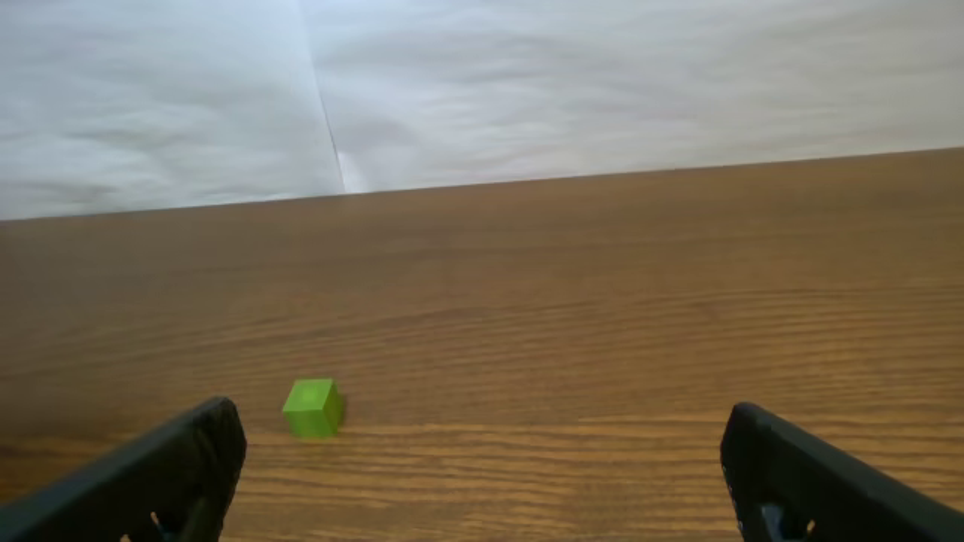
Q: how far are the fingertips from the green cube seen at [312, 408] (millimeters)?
About 237 mm.

